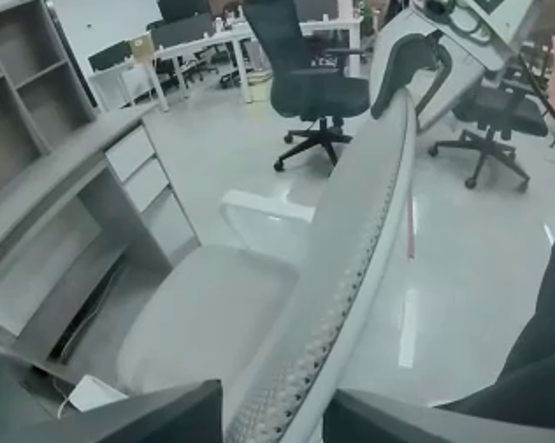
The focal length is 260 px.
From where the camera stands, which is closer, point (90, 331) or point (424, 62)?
point (424, 62)

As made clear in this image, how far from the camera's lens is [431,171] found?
1618mm

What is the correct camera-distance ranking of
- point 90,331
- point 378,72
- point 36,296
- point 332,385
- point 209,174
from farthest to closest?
1. point 209,174
2. point 90,331
3. point 36,296
4. point 378,72
5. point 332,385

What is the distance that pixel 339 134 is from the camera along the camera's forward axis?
180.2cm

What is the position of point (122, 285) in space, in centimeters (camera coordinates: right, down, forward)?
(-83.6, 32.7, 126.6)

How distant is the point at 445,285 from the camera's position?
1.02 meters

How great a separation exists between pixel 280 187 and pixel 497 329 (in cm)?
137.5

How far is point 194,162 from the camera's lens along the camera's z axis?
211.7cm

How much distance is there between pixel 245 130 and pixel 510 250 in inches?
86.76

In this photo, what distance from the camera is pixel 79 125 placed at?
103.2 centimetres

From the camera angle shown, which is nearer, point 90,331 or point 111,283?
point 90,331

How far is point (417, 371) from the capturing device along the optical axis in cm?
78.4

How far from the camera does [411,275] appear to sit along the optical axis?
108.4 centimetres

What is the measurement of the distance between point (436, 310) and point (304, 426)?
44.02 inches

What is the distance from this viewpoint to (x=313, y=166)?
1807mm

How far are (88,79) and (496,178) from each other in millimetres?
5109

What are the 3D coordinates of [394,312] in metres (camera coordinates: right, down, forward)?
(0.472, 0.354, 0.970)

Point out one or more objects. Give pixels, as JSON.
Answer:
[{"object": "backrest", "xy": [352, 252]}]
